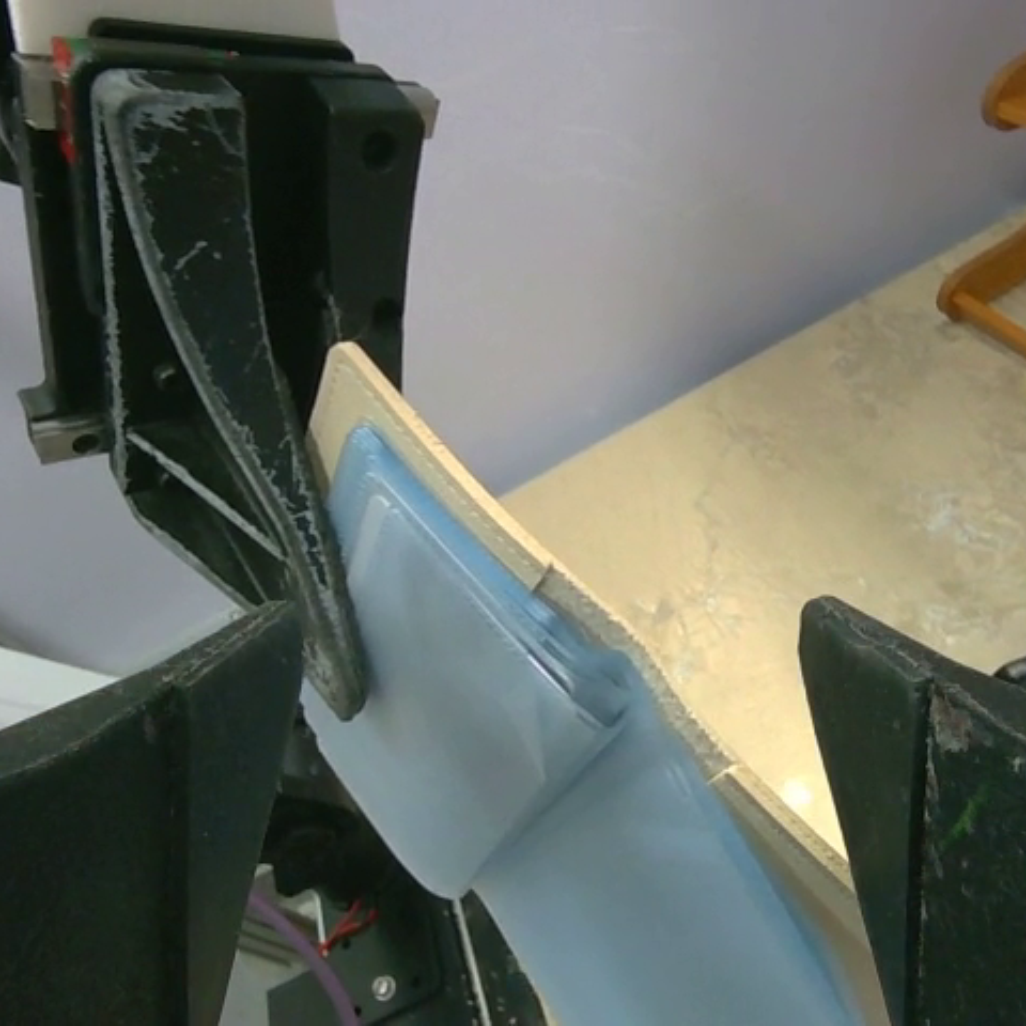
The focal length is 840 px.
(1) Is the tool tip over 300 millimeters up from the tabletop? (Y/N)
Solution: Y.
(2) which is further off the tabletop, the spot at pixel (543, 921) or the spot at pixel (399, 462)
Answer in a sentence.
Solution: It's the spot at pixel (399, 462).
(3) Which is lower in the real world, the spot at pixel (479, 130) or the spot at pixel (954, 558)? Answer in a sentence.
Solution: The spot at pixel (954, 558) is lower.
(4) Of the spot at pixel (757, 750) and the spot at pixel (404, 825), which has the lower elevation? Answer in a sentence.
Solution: It's the spot at pixel (757, 750).
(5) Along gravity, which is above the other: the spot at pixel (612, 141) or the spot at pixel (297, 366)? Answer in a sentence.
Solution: It's the spot at pixel (297, 366).
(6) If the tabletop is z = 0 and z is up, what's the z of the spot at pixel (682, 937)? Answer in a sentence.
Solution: Its height is 338 millimeters.
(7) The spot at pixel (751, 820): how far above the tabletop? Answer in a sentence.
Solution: Its height is 355 millimeters.
